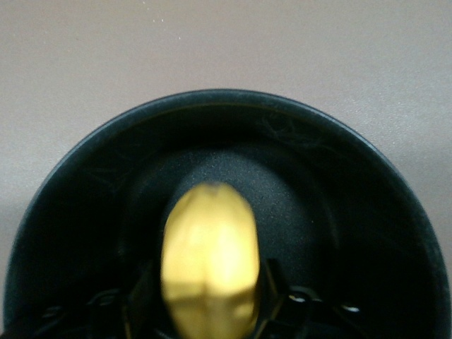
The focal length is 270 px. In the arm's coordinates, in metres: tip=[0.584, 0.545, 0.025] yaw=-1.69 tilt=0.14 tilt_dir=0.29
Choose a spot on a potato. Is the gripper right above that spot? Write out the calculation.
Potato: pixel (208, 247)
Spot straight below the gripper: (209, 270)
Offset right in the image: about 0.003 m
Offset up in the image: about 0.024 m
Image right, in the arm's axes = (cos(yaw), sin(yaw)) = (cos(-1.69), sin(-1.69)) = (-0.119, -0.993)
Image up, in the arm's axes = (-sin(yaw), cos(yaw)) = (0.993, -0.119)
Move = offset right * image right + offset up * image up = 0.003 * (-0.119, -0.993) + 0.024 * (0.993, -0.119) = (0.023, -0.006) m
New position = tip + move = (0.584, 0.545) + (0.023, -0.006) = (0.607, 0.539) m
Length of the move = sqrt(0.023^2 + (-0.006)^2) = 0.024 m
Lined up (within 0.02 m)? 0.024 >= 0.02, so no
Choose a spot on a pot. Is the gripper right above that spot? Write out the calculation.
Pot: pixel (325, 177)
Spot straight below the gripper: (209, 270)
Offset right in the image: about 0.070 m
Offset up in the image: about 0.055 m
Image right, in the arm's axes = (cos(yaw), sin(yaw)) = (cos(-1.69), sin(-1.69)) = (-0.119, -0.993)
Image up, in the arm's axes = (-sin(yaw), cos(yaw)) = (0.993, -0.119)
Move = offset right * image right + offset up * image up = 0.070 * (-0.119, -0.993) + 0.055 * (0.993, -0.119) = (0.046, -0.076) m
New position = tip + move = (0.584, 0.545) + (0.046, -0.076) = (0.630, 0.469) m
Length of the move = sqrt(0.046^2 + (-0.076)^2) = 0.089 m
Lined up (within 0.02 m)? 0.089 >= 0.02, so no
